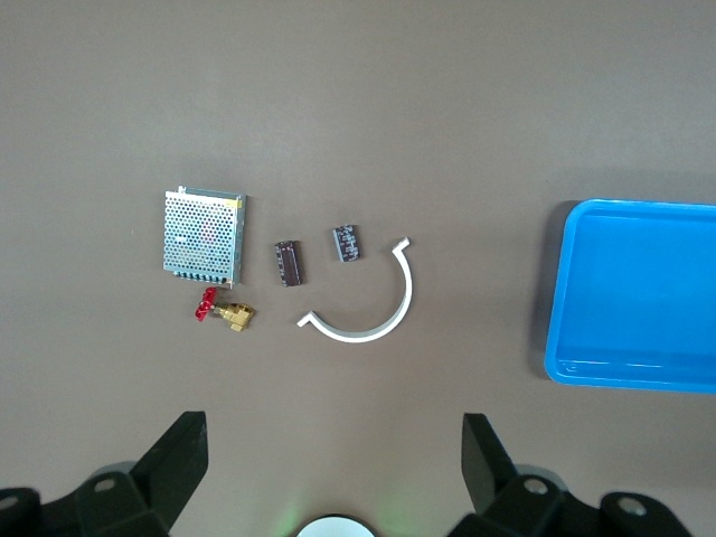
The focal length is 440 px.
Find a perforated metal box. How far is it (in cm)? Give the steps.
Pixel: (203, 218)
Endpoints: (199, 280), (206, 190)
Apparent size = √((206 − 199)² + (280 − 190)²) = 90 px
Physical size ≈ 12.3 cm
Depth = focal length × physical size / apparent size = 440 × 12.3 / 90 = 60.1 cm
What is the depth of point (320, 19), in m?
0.559
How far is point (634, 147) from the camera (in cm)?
57.6
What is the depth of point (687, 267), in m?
0.605
